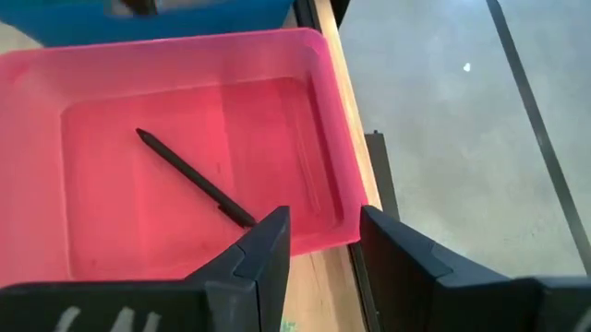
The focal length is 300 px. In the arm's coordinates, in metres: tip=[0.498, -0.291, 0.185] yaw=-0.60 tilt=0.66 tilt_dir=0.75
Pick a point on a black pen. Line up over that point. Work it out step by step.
Black pen: at (228, 207)
Spot straight below the gripper: (279, 239)
Error right in the picture: about -0.049 m
Error up in the picture: about 0.029 m
Picture right, in the arm's axes = (cos(yaw), sin(yaw)) = (cos(-0.60), sin(-0.60)) = (0.825, -0.565)
Picture up, in the arm's axes = (-sin(yaw), cos(yaw)) = (0.565, 0.825)
Move = error right * picture right + error up * picture up = -0.049 * (0.825, -0.565) + 0.029 * (0.565, 0.825) = (-0.024, 0.052) m
Goal = tip + move = (0.498, -0.291) + (-0.024, 0.052) = (0.474, -0.239) m
Length of the move = sqrt((-0.024)^2 + 0.052^2) = 0.057 m
Already lined up (within 0.02 m)? 0.057 >= 0.02, so no
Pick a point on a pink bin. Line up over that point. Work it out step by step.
Pink bin: at (107, 219)
Spot straight below the gripper: (279, 239)
Error right in the picture: about -0.155 m
Error up in the picture: about 0.015 m
Picture right, in the arm's axes = (cos(yaw), sin(yaw)) = (cos(-0.60), sin(-0.60)) = (0.825, -0.565)
Picture up, in the arm's axes = (-sin(yaw), cos(yaw)) = (0.565, 0.825)
Move = error right * picture right + error up * picture up = -0.155 * (0.825, -0.565) + 0.015 * (0.565, 0.825) = (-0.119, 0.100) m
Goal = tip + move = (0.498, -0.291) + (-0.119, 0.100) = (0.379, -0.191) m
Length of the move = sqrt((-0.119)^2 + 0.100^2) = 0.155 m
Already lined up (within 0.02 m)? 0.155 >= 0.02, so no
